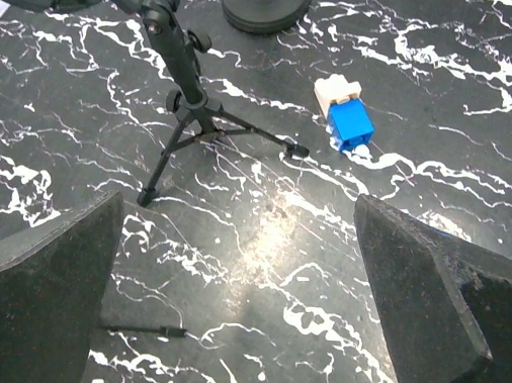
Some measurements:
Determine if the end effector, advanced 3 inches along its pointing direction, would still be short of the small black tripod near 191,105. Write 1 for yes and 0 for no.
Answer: 1
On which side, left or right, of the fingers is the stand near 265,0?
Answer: Right.
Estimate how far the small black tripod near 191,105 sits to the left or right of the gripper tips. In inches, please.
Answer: 1.7 inches left.
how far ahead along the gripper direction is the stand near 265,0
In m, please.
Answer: 0.359 metres.
